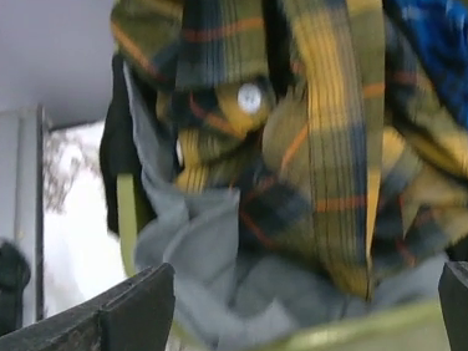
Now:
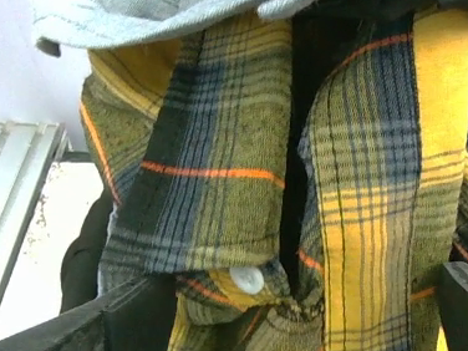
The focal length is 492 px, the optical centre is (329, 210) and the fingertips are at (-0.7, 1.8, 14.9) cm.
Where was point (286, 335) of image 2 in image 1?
[285, 110]
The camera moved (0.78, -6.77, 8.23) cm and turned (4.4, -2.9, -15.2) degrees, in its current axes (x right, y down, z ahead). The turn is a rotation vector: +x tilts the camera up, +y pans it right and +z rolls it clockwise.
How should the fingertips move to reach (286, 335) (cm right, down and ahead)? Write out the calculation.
Match in image 1: (285, 110)
Lens distortion: small
Without the rotation = (285, 110) rotated by (-4.4, 2.9, 15.2) degrees = (333, 144)
Disparity in y = 144 − 335 = -191 px
Pixels from centre = 144 − 210 = -66 px
Depth = (focal length × move down − pixels from centre × move ahead) / disparity = (492 × (-6.77) − (-66) × 8.23) / (-191) = (-3330.84 − (-543.18)) / (-191) = -2787.66 / (-191) = 14.6 cm
Right of the camera = (x − centre x) × depth / focal length = (286 − 329) × 14.6 / 492 = -1.3 cm
Down from the camera = (y − centre y) × depth / focal length = (335 − 210) × 14.6 / 492 = 3.7 cm
Offset = (right, down, depth) − fingertips = (-1.3, 3.7, 14.6) − (-0.7, 1.8, 14.9) = (-0.6, 1.9, -0.3) cm
Between the fingers? yes
